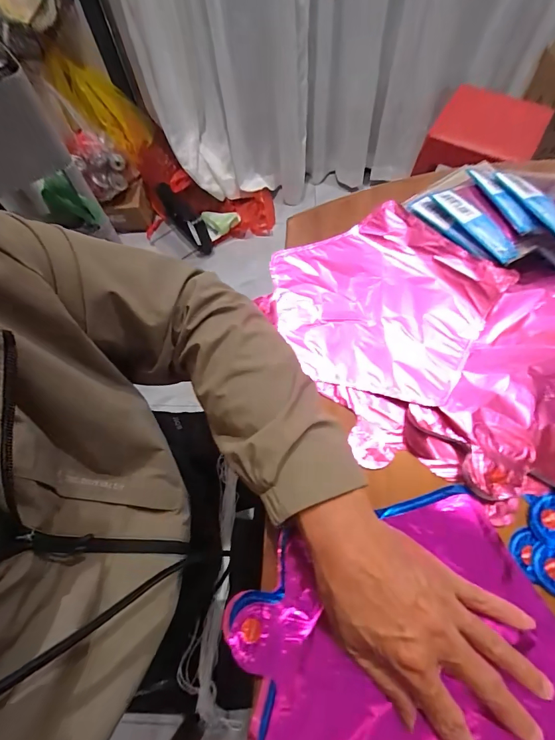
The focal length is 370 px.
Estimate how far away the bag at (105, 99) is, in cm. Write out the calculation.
Edges: (47, 52), (146, 148)
Physical span: about 48.0 cm
Apparent span = sqrt((146 - 47)^2 + (148 - 52)^2) = 138 px
Distance = focal length * physical span / apparent span = 370 * 48.0 / 138 = 128.7 cm
